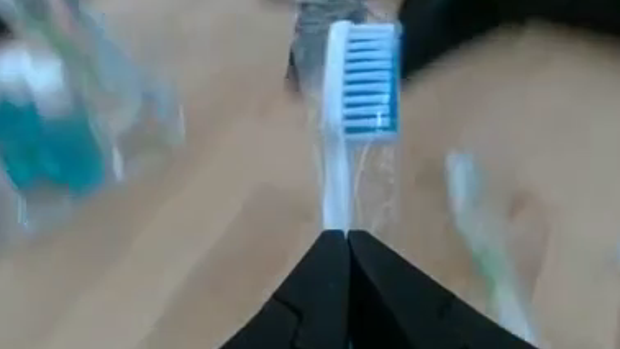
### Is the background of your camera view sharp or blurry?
The background is blurry.

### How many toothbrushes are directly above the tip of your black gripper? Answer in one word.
One

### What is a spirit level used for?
A spirit level is used to check whether a surface is perfectly horizontal or vertical.

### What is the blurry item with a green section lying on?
It is lying on the tan, wood-like surface.

### Which is closer: the spot at column 528, row 71, the spot at column 358, row 102? Tell me briefly.
It's the spot at column 358, row 102.

